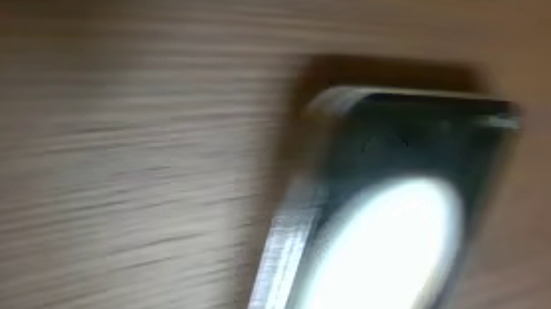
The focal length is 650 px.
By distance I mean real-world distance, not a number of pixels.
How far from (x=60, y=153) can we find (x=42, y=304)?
0.092 feet

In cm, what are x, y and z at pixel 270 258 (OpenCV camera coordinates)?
(-0.1, 2.3, 14.2)

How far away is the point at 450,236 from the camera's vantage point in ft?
0.569

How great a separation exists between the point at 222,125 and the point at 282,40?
1.9 centimetres

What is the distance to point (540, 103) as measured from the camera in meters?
0.194

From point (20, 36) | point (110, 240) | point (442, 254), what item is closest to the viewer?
point (20, 36)

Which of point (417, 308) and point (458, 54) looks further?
point (417, 308)

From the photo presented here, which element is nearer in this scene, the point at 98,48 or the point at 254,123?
the point at 98,48

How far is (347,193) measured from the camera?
0.137 m

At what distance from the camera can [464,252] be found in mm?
199

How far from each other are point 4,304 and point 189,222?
36 mm

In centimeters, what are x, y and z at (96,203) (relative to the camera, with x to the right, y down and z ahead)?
(-3.1, 0.8, 10.8)

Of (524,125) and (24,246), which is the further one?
(524,125)

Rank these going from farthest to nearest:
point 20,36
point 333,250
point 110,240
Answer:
point 333,250, point 110,240, point 20,36

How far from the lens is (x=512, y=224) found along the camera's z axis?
21.4 centimetres

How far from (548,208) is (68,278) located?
6.83 inches

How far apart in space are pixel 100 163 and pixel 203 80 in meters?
0.023

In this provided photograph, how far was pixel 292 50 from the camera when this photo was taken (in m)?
0.123

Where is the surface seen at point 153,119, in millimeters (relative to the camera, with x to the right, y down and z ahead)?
(-21, -6, 109)

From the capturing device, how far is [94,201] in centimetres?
10.7

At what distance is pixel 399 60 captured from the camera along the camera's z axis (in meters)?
0.144

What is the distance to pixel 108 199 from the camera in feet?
0.358
